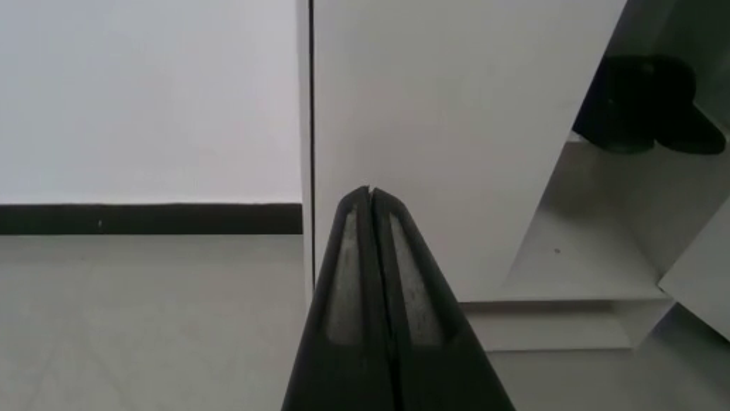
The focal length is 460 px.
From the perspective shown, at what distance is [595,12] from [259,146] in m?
0.475

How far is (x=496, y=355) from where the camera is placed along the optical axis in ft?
2.172

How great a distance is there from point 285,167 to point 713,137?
0.527 m

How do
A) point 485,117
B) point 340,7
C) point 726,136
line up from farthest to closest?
point 726,136 → point 485,117 → point 340,7

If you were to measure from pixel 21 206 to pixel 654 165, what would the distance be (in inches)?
37.03

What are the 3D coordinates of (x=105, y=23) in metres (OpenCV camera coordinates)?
(-0.323, -0.227, 0.560)

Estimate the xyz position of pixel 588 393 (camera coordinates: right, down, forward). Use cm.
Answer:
(30.1, 25.6, 63.8)

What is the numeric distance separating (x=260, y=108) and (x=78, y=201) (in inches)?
13.78

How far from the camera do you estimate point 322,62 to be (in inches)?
13.50

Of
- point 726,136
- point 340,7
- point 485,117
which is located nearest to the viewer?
point 340,7

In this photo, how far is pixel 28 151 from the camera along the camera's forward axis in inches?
25.97

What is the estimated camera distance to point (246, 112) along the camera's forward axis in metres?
0.655

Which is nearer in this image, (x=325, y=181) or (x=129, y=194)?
(x=325, y=181)

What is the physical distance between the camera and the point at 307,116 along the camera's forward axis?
36.7cm

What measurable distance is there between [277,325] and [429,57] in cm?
45.6

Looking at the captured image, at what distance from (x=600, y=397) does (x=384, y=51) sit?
0.561 m

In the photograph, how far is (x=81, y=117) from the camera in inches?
25.01

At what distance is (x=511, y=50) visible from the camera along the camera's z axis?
36.0 centimetres

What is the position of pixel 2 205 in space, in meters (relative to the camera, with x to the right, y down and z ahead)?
(-0.593, -0.001, 0.712)

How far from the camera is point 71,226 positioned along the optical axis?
741 mm

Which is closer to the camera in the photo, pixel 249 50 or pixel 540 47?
pixel 540 47

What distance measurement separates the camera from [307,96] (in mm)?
356
